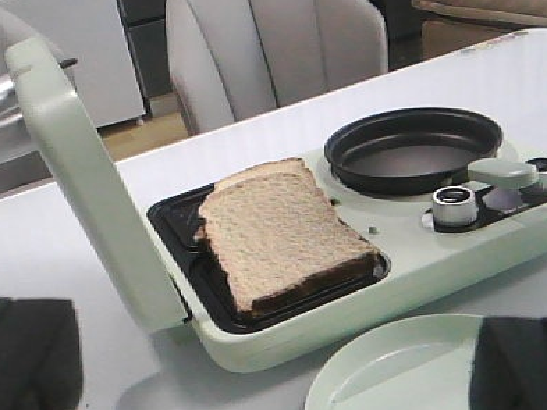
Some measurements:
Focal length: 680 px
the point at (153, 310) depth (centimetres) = 41.3
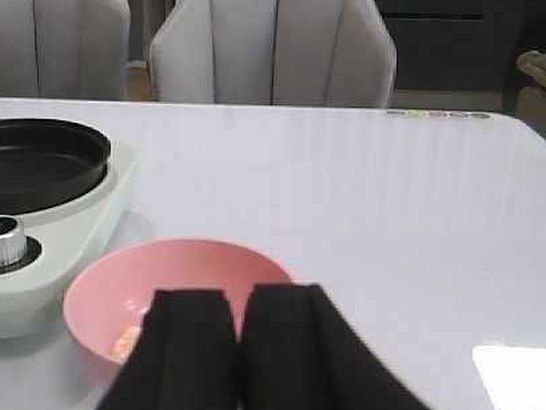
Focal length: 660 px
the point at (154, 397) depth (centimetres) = 8.3
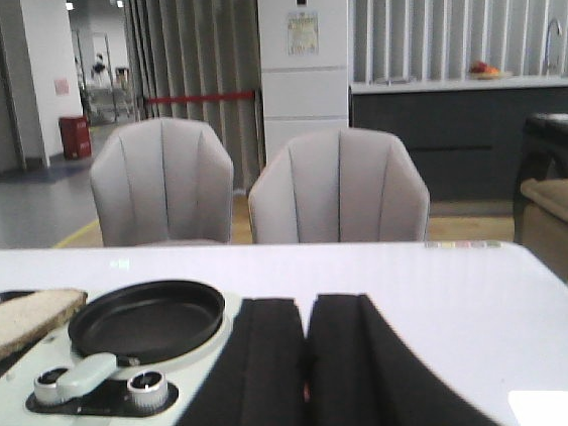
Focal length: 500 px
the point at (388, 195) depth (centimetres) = 132.5
